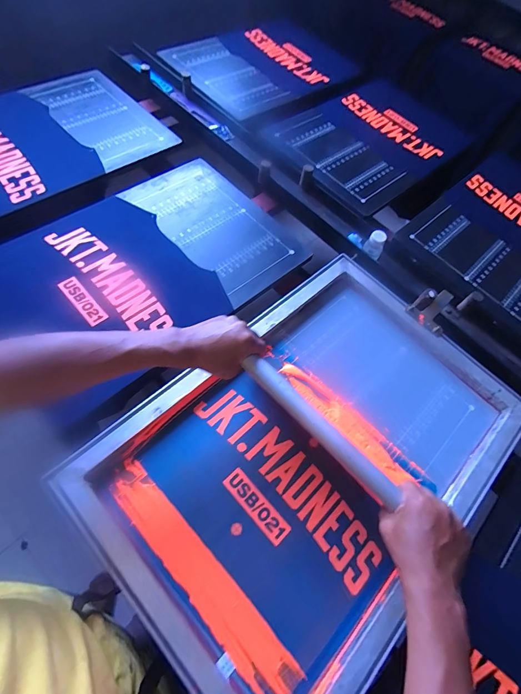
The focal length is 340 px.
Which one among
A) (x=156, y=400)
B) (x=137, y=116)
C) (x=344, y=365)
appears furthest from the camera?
(x=137, y=116)

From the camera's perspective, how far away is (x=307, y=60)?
3.644ft

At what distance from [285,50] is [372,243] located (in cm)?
87.9

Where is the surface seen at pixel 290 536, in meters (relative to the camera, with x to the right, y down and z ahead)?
(0.043, 0.277, 0.489)

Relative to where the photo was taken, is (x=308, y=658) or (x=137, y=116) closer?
(x=308, y=658)

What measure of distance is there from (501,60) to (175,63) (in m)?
1.26

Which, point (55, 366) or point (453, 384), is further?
point (453, 384)

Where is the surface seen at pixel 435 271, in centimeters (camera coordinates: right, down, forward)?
(38.8, -16.7, 74.2)

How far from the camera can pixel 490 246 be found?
2.679 ft

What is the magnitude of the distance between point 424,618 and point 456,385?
16.89 inches

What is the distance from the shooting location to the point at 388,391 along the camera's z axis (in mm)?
612

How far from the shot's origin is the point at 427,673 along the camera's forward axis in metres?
0.28

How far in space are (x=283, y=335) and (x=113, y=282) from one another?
1.131ft

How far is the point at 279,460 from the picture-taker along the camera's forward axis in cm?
53.5

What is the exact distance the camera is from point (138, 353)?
395mm

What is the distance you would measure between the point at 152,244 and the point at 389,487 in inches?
24.47

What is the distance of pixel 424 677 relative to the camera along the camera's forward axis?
0.28 metres

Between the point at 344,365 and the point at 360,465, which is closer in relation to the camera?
the point at 360,465

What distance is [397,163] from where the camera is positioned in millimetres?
920

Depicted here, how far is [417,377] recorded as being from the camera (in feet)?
2.06

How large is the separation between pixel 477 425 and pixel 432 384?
0.338 feet

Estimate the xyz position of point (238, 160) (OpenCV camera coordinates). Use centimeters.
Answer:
(-5.6, -47.7, 85.5)

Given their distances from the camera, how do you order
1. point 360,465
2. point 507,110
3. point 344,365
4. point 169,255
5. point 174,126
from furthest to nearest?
point 507,110, point 174,126, point 169,255, point 344,365, point 360,465
